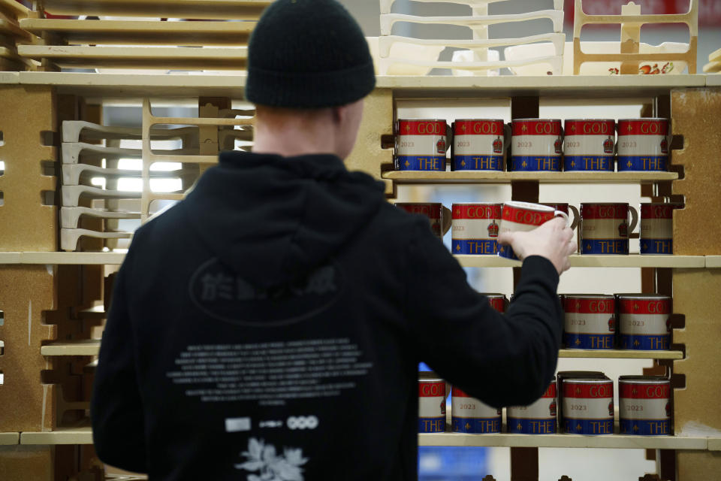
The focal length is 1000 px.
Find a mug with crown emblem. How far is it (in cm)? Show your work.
Pixel: (524, 220)
Edge pixels: (498, 246), (553, 207)
Size in pixels = √((553 - 498)² + (246 - 207)²) = 67 px
True size ≈ 11.7 cm
Distance = focal length · true size / size in pixels = 1000 · 11.7 / 67 = 174.6 cm
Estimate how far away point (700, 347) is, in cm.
203.9
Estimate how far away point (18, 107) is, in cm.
205.7
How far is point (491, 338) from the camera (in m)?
1.285
